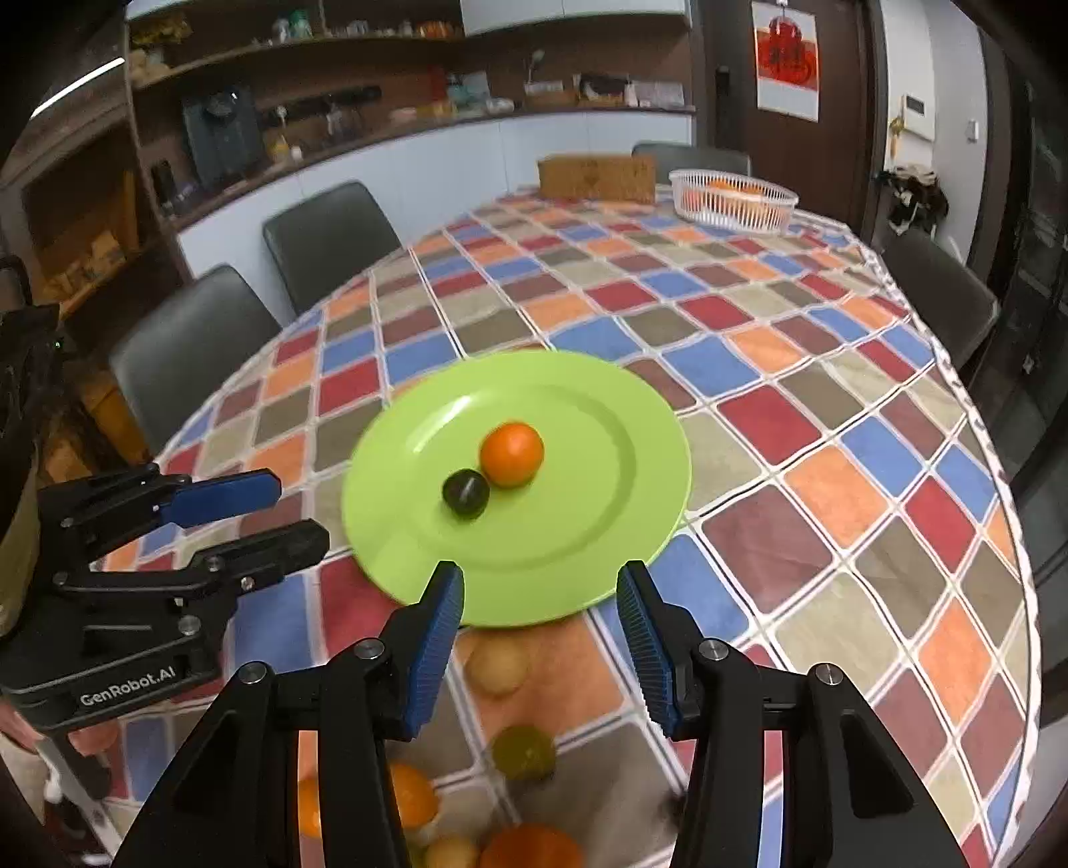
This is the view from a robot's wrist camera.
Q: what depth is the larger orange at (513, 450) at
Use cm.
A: The range from the camera to the larger orange at (513, 450) is 22.9 centimeters.
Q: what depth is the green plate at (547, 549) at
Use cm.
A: The range from the camera to the green plate at (547, 549) is 21.9 centimeters.
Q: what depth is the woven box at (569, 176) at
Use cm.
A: The range from the camera to the woven box at (569, 176) is 73.3 centimeters.
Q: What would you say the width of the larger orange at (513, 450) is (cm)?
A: A grasp on the larger orange at (513, 450) requires a jaw opening of about 3.8 centimeters.
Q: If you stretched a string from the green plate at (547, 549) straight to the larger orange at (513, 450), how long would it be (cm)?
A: The straight-line distance between the green plate at (547, 549) and the larger orange at (513, 450) is 5.8 centimeters.
